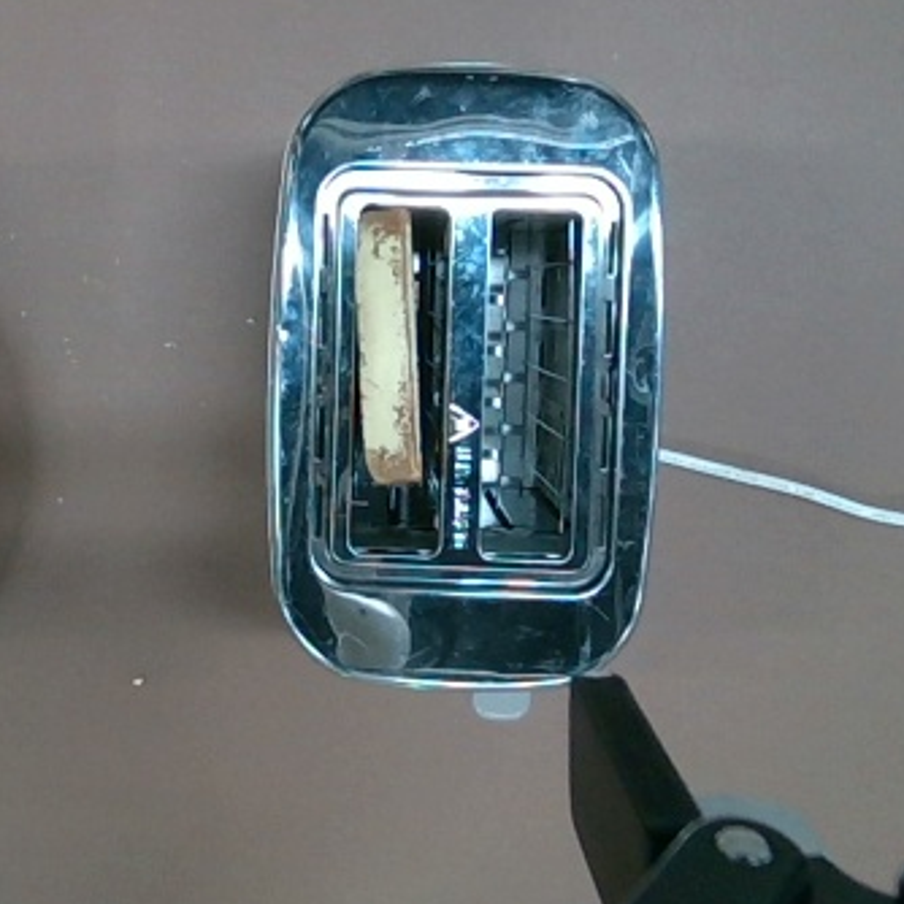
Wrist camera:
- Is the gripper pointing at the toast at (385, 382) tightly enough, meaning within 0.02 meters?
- No
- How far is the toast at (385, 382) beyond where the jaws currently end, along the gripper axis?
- 23.5 centimeters
